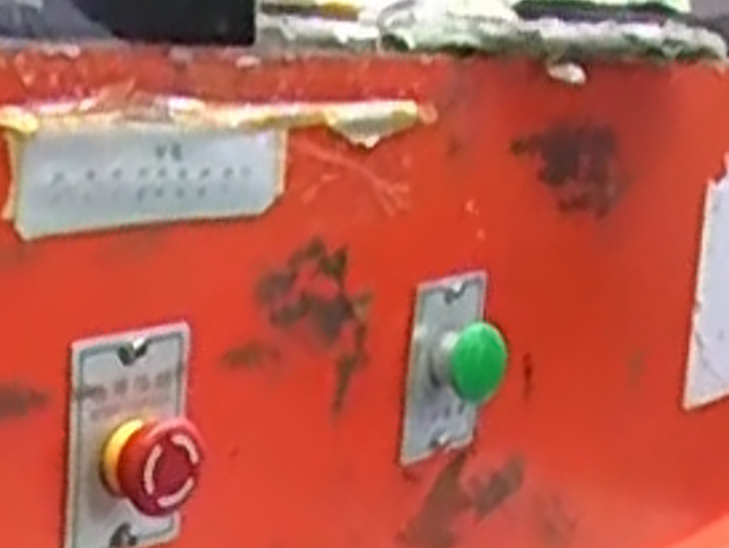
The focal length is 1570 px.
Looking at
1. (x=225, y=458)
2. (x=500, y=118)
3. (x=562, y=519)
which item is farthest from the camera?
(x=562, y=519)

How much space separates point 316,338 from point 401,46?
0.134 m

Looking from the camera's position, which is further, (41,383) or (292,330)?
(292,330)

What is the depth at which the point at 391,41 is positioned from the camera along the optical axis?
0.695 m

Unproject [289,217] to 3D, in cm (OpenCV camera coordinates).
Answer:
(-3.1, -2.3, 65.4)

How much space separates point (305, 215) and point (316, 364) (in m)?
0.070

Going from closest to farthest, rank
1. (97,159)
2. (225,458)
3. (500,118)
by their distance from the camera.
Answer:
(97,159)
(225,458)
(500,118)

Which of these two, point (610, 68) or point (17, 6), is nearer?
point (17, 6)

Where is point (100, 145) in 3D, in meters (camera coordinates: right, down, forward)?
(-0.095, -0.046, 0.568)

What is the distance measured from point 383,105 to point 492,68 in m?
0.077

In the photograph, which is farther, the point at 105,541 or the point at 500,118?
the point at 500,118

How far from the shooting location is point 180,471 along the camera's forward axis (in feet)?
1.971

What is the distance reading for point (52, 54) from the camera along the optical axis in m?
0.547

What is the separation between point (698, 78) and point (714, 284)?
285 mm

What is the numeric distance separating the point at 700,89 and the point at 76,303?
409mm

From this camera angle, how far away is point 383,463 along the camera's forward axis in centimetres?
75.2

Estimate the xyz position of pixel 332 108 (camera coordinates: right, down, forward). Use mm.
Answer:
(-13, -69, 659)

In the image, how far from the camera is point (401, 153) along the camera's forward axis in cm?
70.3

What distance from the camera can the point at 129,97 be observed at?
57.5cm

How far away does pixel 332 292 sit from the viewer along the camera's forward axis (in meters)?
0.683

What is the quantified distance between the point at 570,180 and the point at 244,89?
0.803ft

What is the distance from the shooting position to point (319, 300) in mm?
678

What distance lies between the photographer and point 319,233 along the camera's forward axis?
2.199 feet
